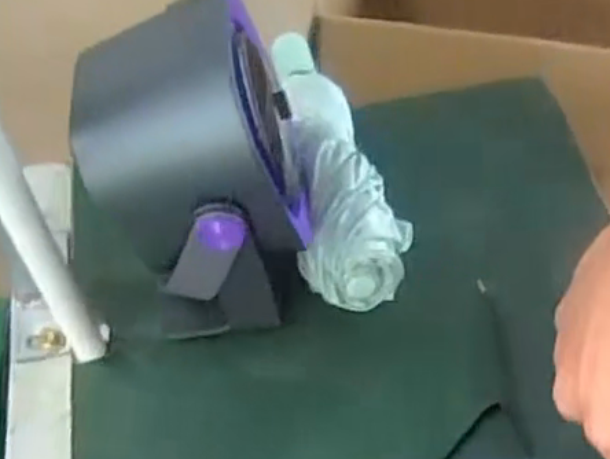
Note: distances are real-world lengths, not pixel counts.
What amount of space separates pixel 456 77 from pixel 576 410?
1.079m

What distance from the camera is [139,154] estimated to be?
473mm

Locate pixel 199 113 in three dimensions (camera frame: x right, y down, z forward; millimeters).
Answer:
(-57, -63, 468)

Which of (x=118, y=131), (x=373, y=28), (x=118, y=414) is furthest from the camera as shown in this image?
(x=373, y=28)

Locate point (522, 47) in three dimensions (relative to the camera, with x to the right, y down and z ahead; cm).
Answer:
(33.7, -28.1, 128.9)

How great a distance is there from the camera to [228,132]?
0.471 meters

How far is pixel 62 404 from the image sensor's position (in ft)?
1.787

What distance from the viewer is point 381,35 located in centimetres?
133.8

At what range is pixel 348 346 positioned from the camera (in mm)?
559

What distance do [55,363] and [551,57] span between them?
38.28 inches

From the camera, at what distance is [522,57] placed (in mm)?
1296

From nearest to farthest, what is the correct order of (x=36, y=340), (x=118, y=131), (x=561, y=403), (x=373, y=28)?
1. (x=561, y=403)
2. (x=118, y=131)
3. (x=36, y=340)
4. (x=373, y=28)

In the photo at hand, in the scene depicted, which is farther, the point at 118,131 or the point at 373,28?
the point at 373,28

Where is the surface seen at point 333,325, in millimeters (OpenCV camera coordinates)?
(19, 65, 567)

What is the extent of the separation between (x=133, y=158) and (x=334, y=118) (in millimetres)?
208

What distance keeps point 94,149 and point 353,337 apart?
20.9cm

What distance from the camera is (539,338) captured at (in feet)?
1.844

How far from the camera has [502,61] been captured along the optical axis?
130.1 centimetres

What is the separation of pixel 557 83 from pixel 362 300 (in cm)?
87.4

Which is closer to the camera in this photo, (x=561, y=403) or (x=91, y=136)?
(x=561, y=403)

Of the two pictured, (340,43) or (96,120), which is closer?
(96,120)

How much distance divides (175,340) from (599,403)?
12.59 inches

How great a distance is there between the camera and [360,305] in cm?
56.8
